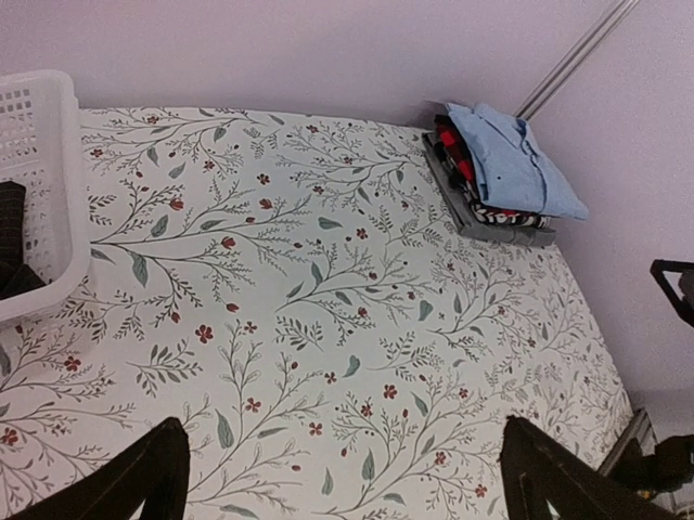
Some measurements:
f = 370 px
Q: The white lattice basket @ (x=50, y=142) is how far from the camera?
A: 11.9 inches
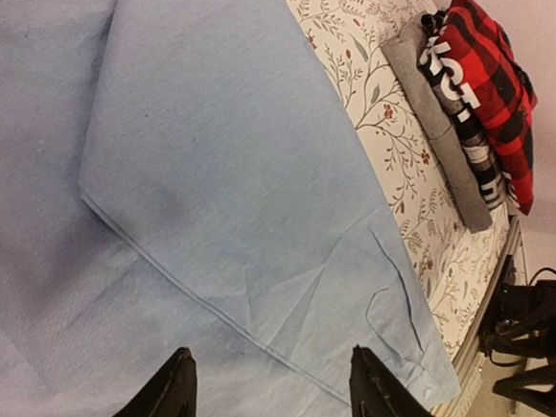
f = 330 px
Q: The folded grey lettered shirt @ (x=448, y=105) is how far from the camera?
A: 12.2 inches
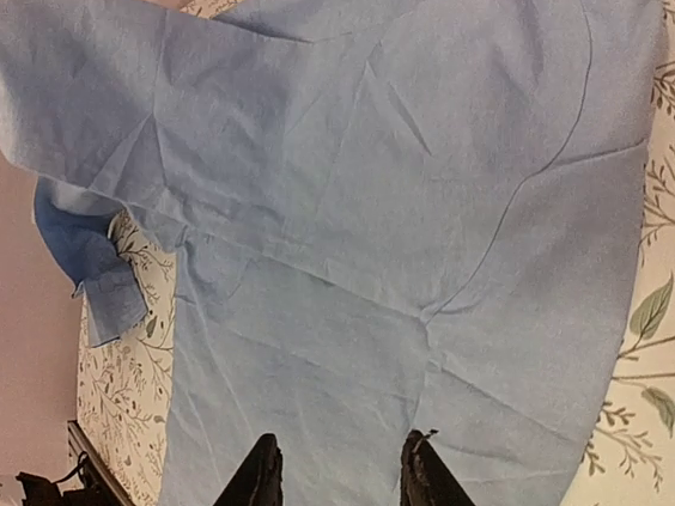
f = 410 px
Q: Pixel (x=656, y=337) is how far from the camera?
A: 5.6 inches
